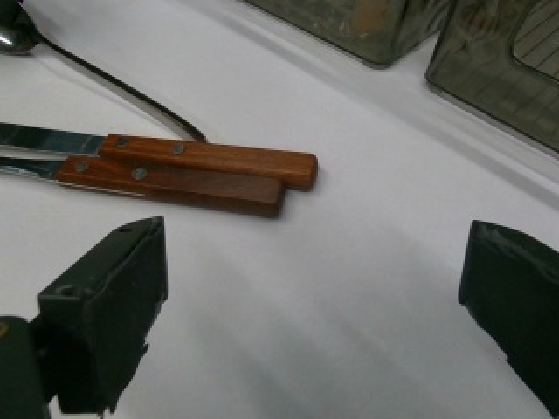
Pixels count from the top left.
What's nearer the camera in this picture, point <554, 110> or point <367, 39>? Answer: Point <554, 110>.
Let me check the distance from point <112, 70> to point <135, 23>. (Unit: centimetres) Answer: 5.4 centimetres.
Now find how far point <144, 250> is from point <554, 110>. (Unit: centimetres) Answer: 18.2 centimetres.
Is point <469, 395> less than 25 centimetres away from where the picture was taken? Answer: Yes.
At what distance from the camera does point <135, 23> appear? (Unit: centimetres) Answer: 25.2 centimetres.
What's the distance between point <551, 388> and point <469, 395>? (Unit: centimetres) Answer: 5.6 centimetres.
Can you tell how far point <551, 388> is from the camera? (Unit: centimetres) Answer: 6.8 centimetres.
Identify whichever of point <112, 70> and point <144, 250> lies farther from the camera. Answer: Point <112, 70>.
